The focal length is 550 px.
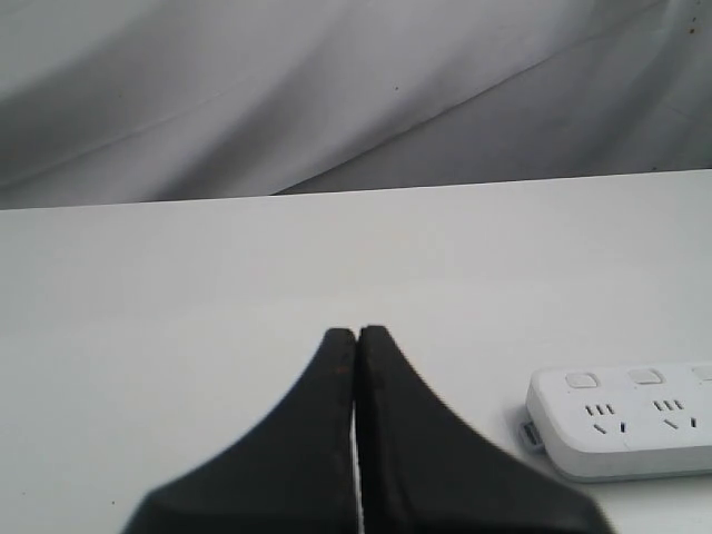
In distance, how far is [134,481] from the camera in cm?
33.0

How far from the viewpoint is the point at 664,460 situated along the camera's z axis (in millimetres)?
304

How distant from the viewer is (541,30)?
2.951 feet

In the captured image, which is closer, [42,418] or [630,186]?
[42,418]

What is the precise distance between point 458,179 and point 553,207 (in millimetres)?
377

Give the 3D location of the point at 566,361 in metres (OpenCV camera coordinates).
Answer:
(0.155, 0.087, 0.402)

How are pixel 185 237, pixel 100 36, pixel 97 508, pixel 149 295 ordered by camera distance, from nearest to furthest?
1. pixel 97 508
2. pixel 149 295
3. pixel 185 237
4. pixel 100 36

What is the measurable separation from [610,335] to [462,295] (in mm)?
120

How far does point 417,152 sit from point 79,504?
77.1 centimetres

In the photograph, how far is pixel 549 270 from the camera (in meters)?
0.515

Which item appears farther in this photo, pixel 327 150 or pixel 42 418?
pixel 327 150

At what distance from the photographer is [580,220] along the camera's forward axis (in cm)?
60.5

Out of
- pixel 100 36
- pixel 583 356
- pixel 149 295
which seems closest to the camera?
pixel 583 356

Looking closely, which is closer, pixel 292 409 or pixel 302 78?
pixel 292 409

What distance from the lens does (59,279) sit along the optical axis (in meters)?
0.538

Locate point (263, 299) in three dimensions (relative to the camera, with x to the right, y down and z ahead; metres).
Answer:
(-0.082, 0.052, 0.493)

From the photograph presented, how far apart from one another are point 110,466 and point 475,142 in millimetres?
801

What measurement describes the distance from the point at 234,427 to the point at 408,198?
1.288ft

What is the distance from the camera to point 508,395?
376 mm

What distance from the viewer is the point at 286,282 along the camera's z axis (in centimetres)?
51.8

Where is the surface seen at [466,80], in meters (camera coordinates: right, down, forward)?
(0.189, -0.271, 0.921)

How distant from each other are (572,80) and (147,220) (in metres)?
0.735

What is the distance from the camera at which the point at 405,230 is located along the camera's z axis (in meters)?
0.604
